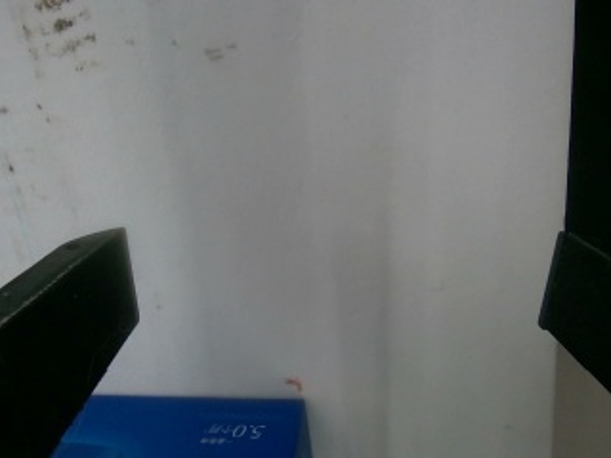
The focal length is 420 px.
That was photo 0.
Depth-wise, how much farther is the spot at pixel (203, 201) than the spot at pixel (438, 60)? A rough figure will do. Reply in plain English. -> The difference in camera distance, the spot at pixel (203, 201) minus the spot at pixel (438, 60), is 32 mm.
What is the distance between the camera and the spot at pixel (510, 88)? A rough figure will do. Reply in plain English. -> From the viewpoint of this photo, the spot at pixel (510, 88) is 192 mm away.
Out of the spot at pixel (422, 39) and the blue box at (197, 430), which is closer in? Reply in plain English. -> Weighing the spot at pixel (422, 39) against the blue box at (197, 430) for camera distance, the nearer is the spot at pixel (422, 39).
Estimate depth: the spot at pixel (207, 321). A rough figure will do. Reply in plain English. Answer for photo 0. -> The distance between the camera and the spot at pixel (207, 321) comes out to 244 mm.
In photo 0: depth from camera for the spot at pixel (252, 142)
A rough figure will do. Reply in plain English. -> The distance between the lens and the spot at pixel (252, 142) is 212 mm.
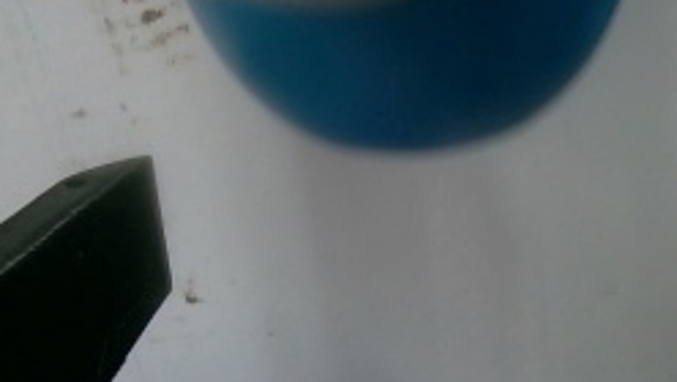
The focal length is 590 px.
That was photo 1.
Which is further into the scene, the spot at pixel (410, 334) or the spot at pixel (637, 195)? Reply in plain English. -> Between the spot at pixel (410, 334) and the spot at pixel (637, 195), the object deeper in the scene is the spot at pixel (410, 334).
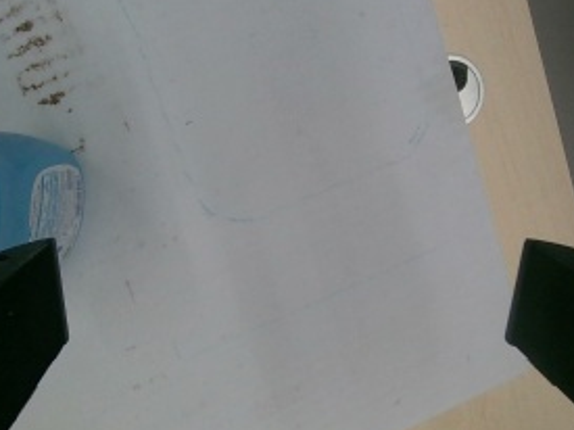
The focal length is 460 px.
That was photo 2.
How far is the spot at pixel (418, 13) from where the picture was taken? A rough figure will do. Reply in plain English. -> From where the picture was taken, the spot at pixel (418, 13) is about 328 mm away.
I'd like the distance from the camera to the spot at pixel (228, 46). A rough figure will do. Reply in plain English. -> Relative to the camera, the spot at pixel (228, 46) sits at a depth of 296 mm.
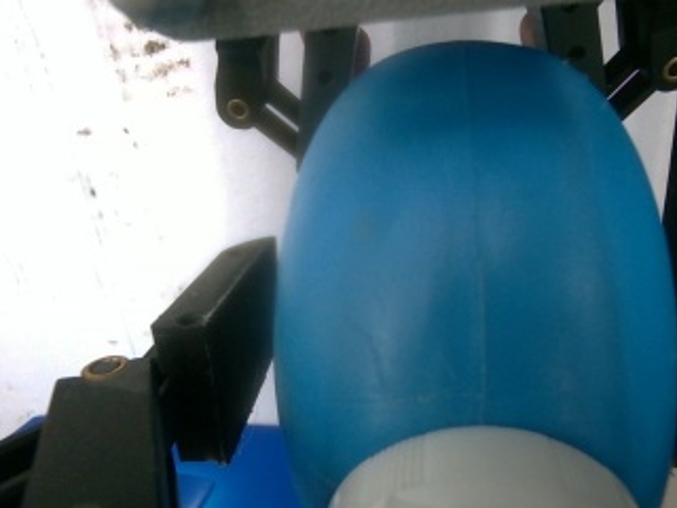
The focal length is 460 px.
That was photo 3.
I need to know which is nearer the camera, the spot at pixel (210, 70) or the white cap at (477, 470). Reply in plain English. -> Measured from the camera, the closer of the spot at pixel (210, 70) and the white cap at (477, 470) is the white cap at (477, 470).
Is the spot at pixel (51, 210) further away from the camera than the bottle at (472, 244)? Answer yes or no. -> Yes
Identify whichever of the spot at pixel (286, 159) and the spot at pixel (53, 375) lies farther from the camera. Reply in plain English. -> For the spot at pixel (286, 159) versus the spot at pixel (53, 375), the deeper object is the spot at pixel (53, 375).
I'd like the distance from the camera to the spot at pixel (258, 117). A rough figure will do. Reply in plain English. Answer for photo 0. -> The photo places the spot at pixel (258, 117) at a depth of 208 mm.
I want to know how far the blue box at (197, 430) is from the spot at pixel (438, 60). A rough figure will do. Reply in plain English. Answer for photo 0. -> Going straight from the blue box at (197, 430) to the spot at pixel (438, 60) covers 229 mm.
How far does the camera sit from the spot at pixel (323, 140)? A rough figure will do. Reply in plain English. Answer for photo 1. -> The spot at pixel (323, 140) lies at roughly 266 mm from the camera.
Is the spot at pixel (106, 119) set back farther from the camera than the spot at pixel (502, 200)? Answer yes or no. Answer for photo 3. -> Yes
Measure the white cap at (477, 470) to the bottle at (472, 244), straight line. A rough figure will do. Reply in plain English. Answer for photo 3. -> Taking depth into account, the white cap at (477, 470) and the bottle at (472, 244) are 28 mm apart.
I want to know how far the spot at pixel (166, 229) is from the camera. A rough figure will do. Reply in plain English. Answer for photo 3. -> The camera sees the spot at pixel (166, 229) at a depth of 262 mm.
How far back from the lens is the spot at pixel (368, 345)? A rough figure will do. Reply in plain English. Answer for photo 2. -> The spot at pixel (368, 345) is at a depth of 337 mm.
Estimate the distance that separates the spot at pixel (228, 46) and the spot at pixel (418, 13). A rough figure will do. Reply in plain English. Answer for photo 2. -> Between the spot at pixel (228, 46) and the spot at pixel (418, 13), the distance is 136 mm.
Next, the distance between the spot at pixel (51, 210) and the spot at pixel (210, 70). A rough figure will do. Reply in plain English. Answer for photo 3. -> Straight-line distance, the spot at pixel (51, 210) to the spot at pixel (210, 70): 125 mm.
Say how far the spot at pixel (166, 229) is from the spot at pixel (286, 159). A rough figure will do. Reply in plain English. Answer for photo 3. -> The straight-line distance between the spot at pixel (166, 229) and the spot at pixel (286, 159) is 81 mm.
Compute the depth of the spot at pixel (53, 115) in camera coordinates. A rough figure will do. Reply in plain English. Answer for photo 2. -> In camera coordinates, the spot at pixel (53, 115) has a depth of 271 mm.
